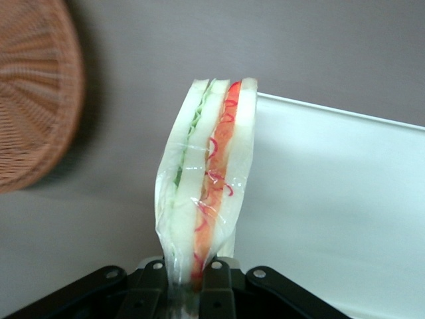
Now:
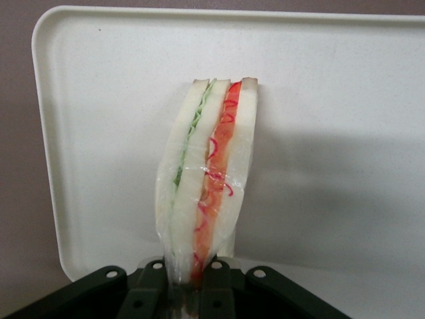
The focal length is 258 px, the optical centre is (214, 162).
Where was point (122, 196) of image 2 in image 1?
[246, 215]
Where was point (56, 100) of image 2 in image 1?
hidden
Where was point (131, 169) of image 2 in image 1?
[259, 197]
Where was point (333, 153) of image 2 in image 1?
[402, 203]
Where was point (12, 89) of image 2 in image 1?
hidden
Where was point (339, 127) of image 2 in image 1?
[408, 187]
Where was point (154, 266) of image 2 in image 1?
on the gripper
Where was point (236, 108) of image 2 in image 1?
moved
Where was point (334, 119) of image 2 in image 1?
[406, 183]
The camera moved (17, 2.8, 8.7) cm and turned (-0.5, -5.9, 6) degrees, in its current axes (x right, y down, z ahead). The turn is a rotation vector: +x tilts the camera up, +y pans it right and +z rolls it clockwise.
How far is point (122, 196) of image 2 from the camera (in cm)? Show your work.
Match in image 1: (246, 215)
Lens distortion: small
Corrected for the turn = (246, 215) rotated by (0.5, 5.9, -6) degrees = (279, 209)
Parallax in x = 279 − 122 = 157 px
Pixels from centre = 279 − 214 = 65 px
Depth = (focal length × move right − pixels from centre × move ahead) / parallax = (258 × 17 − 65 × 8.7) / 157 = (4386 − 565.5) / 157 = 3820.5 / 157 = 24.3 cm
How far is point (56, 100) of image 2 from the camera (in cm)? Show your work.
Match in image 1: hidden, so can't triangulate
Estimated depth ≈ 22.6 cm
